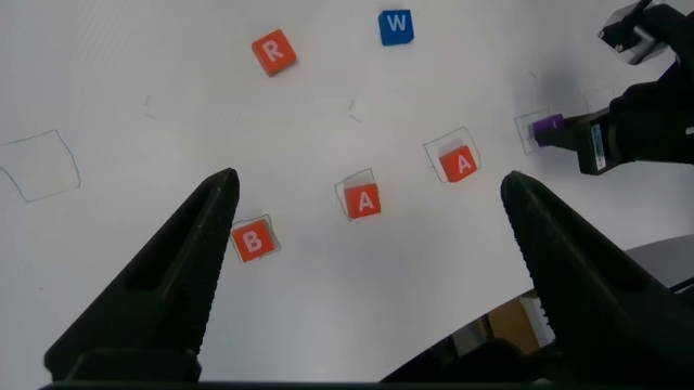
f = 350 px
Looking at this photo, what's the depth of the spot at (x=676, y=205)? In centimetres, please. Roughly 48.0 centimetres.
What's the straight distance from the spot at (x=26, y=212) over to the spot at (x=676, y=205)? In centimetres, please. Roughly 74.5 centimetres.
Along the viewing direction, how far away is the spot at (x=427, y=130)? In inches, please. Roughly 14.7 inches.
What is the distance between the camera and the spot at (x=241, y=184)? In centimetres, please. Roughly 32.3 centimetres.
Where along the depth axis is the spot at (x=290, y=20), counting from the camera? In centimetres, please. Roughly 33.3 centimetres.
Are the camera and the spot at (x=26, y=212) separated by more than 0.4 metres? Nope.
